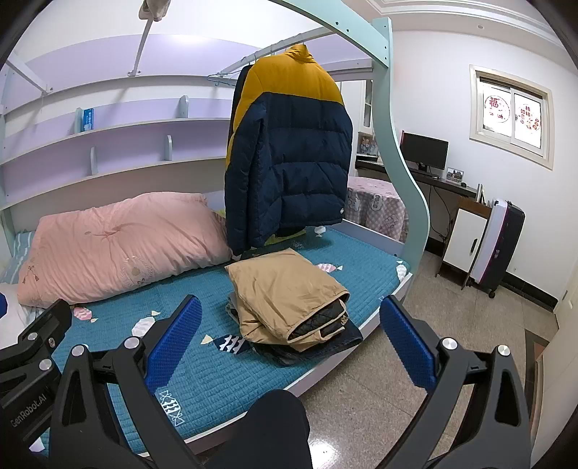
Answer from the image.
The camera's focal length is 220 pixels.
What's the camera depth reading for the spot at pixel (123, 231)? 65.4 centimetres
How far away does the spot at pixel (466, 241) sit from the point where this was shot? 135.1 centimetres
In this picture, how far from the camera is the spot at pixel (192, 377)? 42.0 centimetres
farther from camera: the spot at pixel (131, 333) than the spot at pixel (423, 258)? no
Work out whether the spot at pixel (215, 355) or the spot at pixel (228, 419) is the more distant one. the spot at pixel (215, 355)
